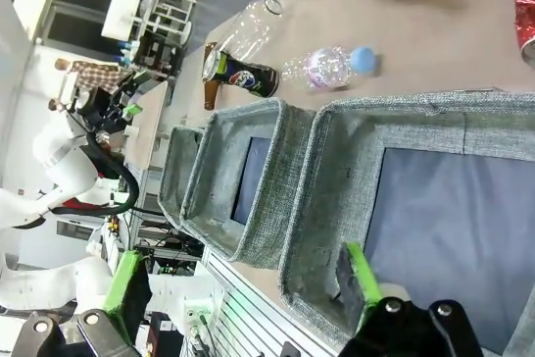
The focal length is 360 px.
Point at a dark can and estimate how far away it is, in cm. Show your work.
Position in the image: (258, 78)
Edges: (205, 63), (278, 84)
Span in the image = √((278 − 205)² + (84 − 63)²) = 76 px
Real span ≈ 14.1 cm
Depth = focal length × real span / span in the image = 360 × 14.1 / 76 = 66.8 cm
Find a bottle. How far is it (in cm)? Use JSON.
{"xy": [327, 69], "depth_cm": 44.0}
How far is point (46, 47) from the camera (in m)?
5.13
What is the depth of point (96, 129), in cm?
76.2
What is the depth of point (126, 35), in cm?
469.2
